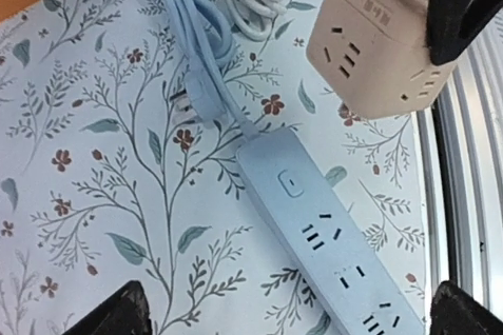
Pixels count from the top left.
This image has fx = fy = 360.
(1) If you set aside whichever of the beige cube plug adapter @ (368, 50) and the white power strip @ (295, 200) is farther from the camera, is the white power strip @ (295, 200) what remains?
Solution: no
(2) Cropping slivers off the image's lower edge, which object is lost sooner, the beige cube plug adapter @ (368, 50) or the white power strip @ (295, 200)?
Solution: the white power strip
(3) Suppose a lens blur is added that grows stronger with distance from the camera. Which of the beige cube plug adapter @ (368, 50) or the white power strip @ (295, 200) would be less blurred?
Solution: the beige cube plug adapter
